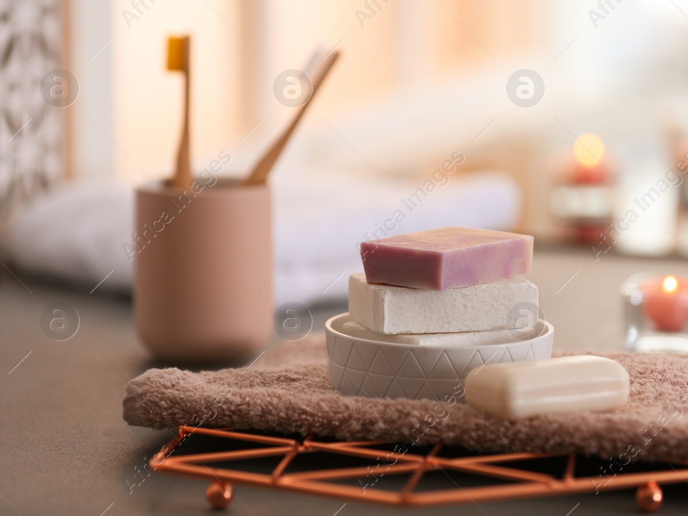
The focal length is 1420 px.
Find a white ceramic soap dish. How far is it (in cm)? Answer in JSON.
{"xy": [417, 363], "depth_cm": 66.2}
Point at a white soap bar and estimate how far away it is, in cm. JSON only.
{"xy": [438, 336], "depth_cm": 66.5}
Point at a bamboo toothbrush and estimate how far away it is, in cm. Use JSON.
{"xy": [184, 143], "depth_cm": 85.4}
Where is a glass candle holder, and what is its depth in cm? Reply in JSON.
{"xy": [670, 313], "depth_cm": 88.4}
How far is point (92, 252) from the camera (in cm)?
102.5
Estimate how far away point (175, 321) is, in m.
0.827
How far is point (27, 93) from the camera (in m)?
1.091
